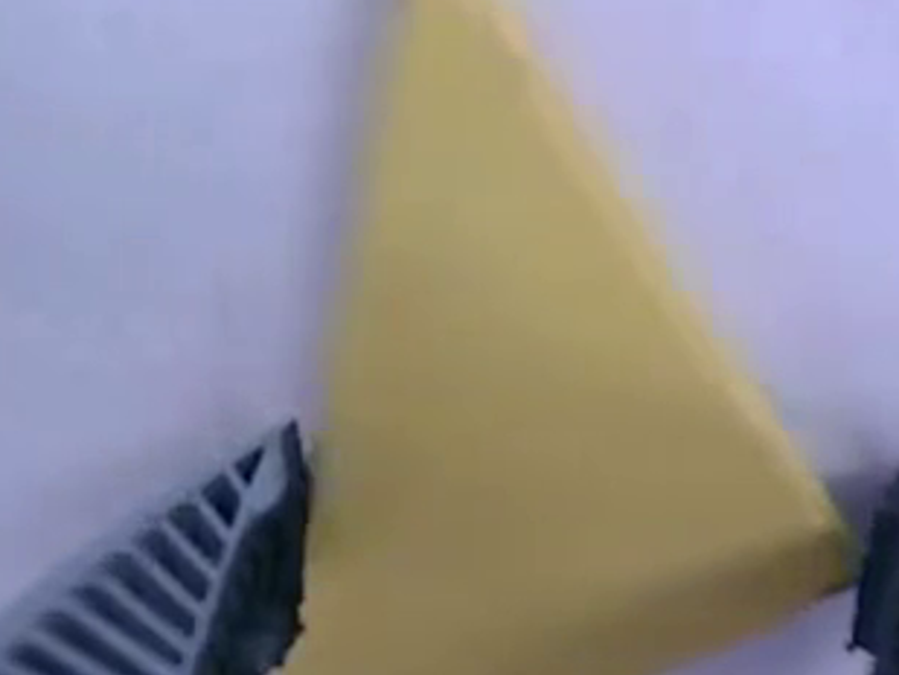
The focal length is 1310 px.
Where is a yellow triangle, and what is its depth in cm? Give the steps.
Position in the image: (565, 504)
Opposite edges: (333, 370), (794, 451)
Apparent size = √((794 − 333)² + (451 − 370)²) = 468 px
True size ≈ 4.3 cm
Depth = focal length × true size / apparent size = 1310 × 4.3 / 468 = 12.0 cm
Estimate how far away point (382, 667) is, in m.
0.131
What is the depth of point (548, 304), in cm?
11.7
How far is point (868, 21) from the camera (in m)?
0.106
